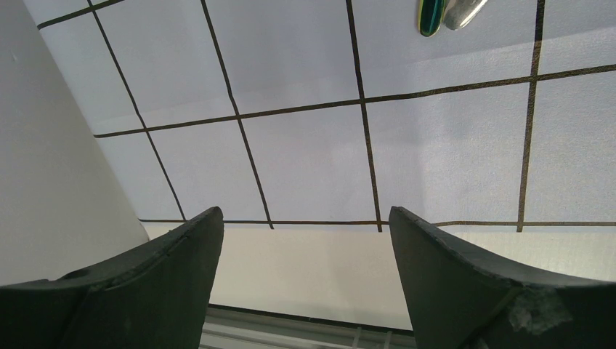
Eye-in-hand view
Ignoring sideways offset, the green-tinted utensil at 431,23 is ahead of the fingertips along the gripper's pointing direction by 68 mm.
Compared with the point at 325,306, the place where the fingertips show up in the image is higher.
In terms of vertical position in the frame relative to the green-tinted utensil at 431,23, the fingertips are further down.
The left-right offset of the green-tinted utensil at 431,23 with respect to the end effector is 60 mm right.
